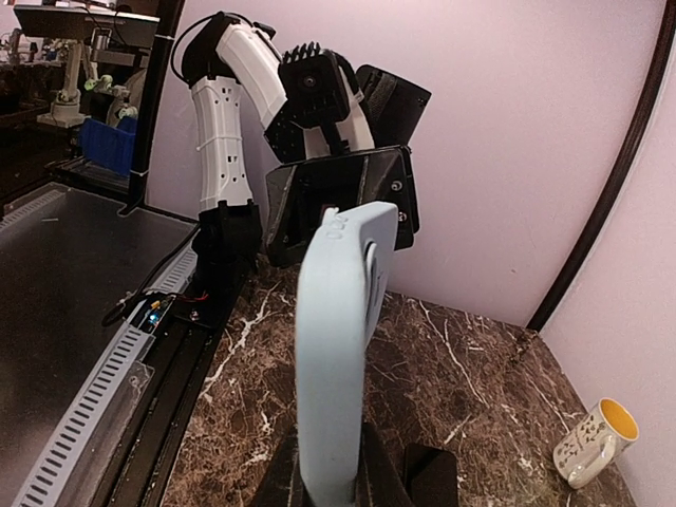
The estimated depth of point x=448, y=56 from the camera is 58.4 cm.
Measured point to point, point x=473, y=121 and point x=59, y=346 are 77.2 cm apart.
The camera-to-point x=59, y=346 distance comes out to 34.4 cm.
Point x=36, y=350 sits 32.4 cm from the camera.
